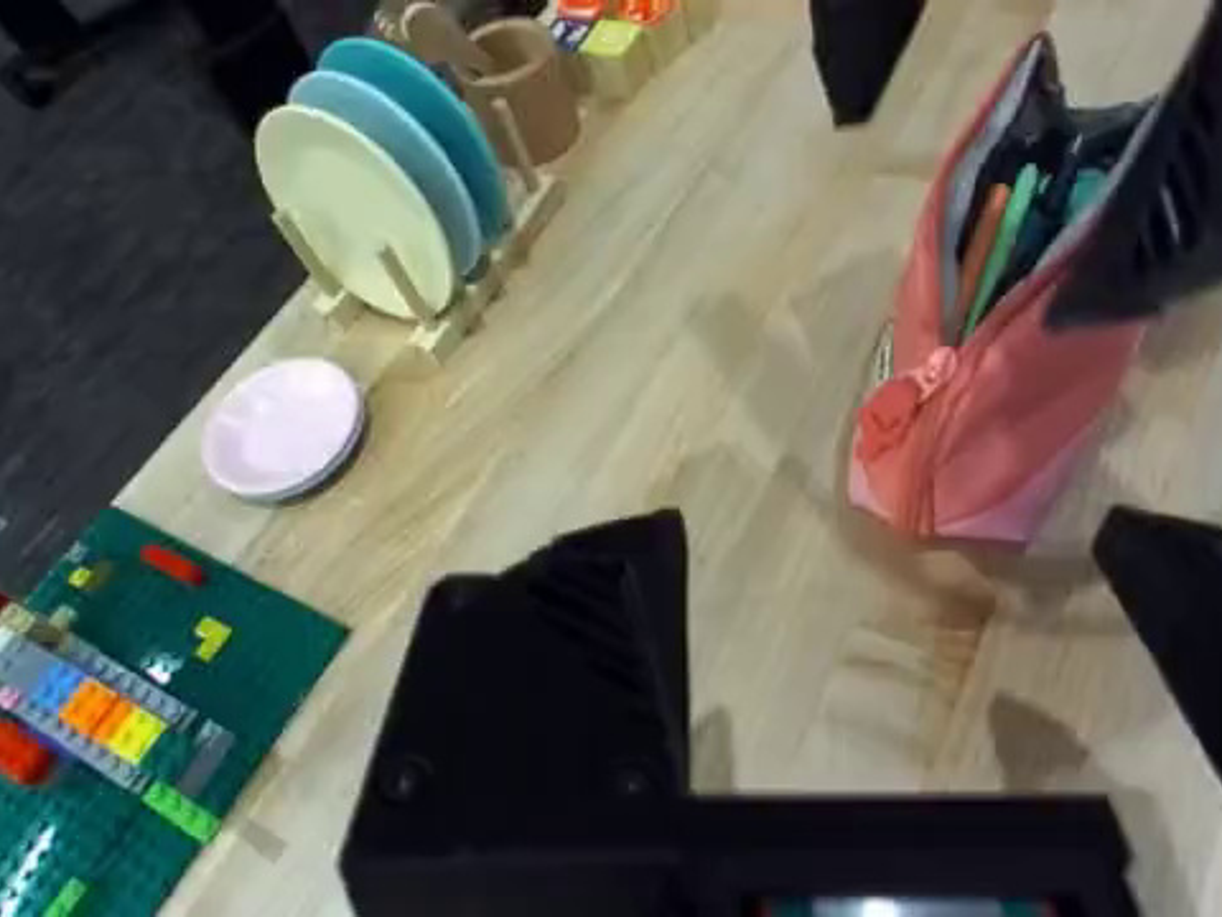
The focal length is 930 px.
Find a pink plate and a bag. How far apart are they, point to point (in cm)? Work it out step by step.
Pink plate: at (278, 431), depth ≈ 45.8 cm
Bag: at (991, 385), depth ≈ 32.4 cm
Offset across the image ≈ 30.8 cm
Depth offset = 45.8 − 32.4 = 13.4 cm
Distance = √(offset across the image² + depth offset²) = √(30.8² + 13.4²) = 33.6 cm
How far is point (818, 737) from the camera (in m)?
0.349
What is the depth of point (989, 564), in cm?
37.2
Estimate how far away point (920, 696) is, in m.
0.350
